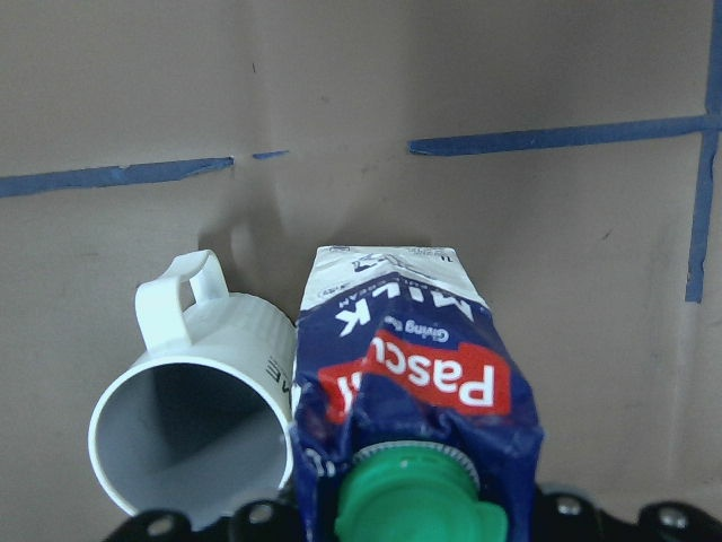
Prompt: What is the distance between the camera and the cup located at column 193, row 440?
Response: approx. 0.262 metres

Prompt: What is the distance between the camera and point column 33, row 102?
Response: approx. 0.259 metres

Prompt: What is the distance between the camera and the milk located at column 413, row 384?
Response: approx. 0.131 metres

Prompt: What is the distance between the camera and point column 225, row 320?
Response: approx. 0.246 metres

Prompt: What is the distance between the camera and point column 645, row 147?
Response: approx. 0.282 metres

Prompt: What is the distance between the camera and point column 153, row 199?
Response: approx. 0.275 metres

